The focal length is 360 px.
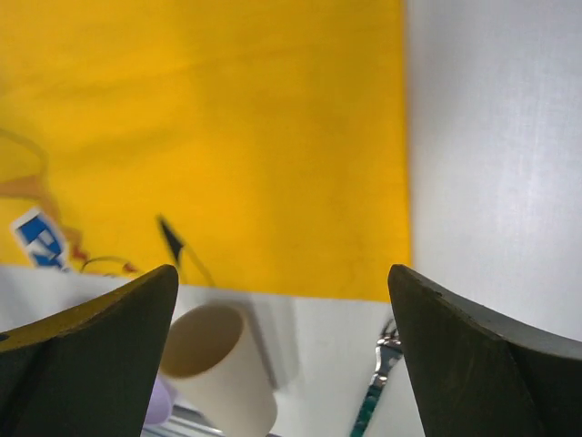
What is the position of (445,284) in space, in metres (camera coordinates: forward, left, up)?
(0.250, -0.109, -0.044)

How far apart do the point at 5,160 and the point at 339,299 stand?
36.5 centimetres

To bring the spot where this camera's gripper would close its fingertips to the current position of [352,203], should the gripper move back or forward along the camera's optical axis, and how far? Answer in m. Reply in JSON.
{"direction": "forward", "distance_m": 0.095}

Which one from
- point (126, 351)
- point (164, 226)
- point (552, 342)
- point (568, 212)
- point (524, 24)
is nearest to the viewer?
point (552, 342)

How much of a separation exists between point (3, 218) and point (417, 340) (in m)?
0.493

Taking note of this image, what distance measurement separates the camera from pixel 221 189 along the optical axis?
28.0cm

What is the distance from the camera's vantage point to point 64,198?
0.358 m

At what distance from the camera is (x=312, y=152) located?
0.237 metres

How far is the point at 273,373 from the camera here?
0.375 metres

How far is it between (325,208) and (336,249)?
3.5cm

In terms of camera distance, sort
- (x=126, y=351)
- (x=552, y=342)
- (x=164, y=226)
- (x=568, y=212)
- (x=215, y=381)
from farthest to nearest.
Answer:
(x=164, y=226) → (x=215, y=381) → (x=568, y=212) → (x=126, y=351) → (x=552, y=342)

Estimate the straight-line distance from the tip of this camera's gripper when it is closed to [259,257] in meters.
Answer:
0.152

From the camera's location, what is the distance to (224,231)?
0.985ft

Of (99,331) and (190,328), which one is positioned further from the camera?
(190,328)

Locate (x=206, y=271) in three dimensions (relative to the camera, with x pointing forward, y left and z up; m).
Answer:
(0.333, 0.078, -0.047)

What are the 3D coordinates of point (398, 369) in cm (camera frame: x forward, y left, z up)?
(30.6, -9.3, -12.7)

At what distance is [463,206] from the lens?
219 mm

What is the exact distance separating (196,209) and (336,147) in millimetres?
134

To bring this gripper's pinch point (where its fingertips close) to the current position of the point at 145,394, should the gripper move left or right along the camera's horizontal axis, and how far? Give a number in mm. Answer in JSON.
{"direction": "left", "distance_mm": 44}

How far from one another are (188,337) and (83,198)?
0.170 m

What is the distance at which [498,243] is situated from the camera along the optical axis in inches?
8.74

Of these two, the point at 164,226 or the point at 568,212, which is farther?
the point at 164,226

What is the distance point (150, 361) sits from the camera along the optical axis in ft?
0.397

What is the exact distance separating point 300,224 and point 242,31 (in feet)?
0.440

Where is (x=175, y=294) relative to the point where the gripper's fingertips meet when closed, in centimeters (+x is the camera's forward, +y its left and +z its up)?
(-0.1, 4.5, -1.0)

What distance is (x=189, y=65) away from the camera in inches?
9.39

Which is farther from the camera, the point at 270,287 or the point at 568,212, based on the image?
the point at 270,287
